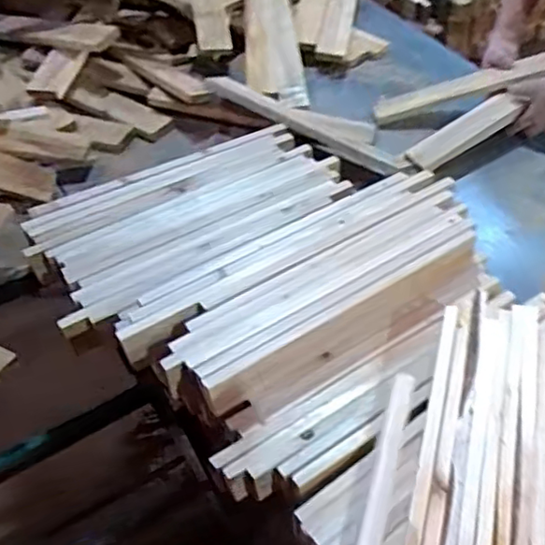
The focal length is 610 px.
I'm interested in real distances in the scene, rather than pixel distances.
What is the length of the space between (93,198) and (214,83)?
1.206 ft

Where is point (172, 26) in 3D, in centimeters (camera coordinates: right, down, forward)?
(-20.8, -54.9, 158.7)

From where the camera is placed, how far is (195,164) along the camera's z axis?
118.3cm

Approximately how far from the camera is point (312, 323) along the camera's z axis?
0.83m

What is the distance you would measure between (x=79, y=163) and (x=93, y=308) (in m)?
0.45

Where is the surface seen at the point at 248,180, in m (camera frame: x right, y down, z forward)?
(-0.032, -0.155, 1.158)

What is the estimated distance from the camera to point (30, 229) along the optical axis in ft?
3.73

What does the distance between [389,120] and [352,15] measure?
38.9 cm

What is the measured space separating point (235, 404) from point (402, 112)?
80.9 centimetres

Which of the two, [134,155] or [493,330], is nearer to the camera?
[493,330]

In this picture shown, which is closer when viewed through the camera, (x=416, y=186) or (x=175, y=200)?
(x=416, y=186)

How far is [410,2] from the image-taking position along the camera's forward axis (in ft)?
6.89

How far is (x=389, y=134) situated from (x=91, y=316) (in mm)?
728

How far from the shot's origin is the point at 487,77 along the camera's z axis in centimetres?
131.9

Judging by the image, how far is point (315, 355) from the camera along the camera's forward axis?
86.2cm

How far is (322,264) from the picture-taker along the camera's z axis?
904mm

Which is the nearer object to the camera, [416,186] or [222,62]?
[416,186]

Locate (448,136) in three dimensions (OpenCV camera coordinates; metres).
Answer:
(0.364, -0.272, 1.259)

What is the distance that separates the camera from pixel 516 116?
4.156ft

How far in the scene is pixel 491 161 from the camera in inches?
49.47

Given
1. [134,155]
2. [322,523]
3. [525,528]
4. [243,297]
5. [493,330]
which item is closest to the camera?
[525,528]

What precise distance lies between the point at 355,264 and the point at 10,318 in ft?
4.67

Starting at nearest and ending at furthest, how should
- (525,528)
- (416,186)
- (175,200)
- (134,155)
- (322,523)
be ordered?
1. (525,528)
2. (322,523)
3. (416,186)
4. (175,200)
5. (134,155)
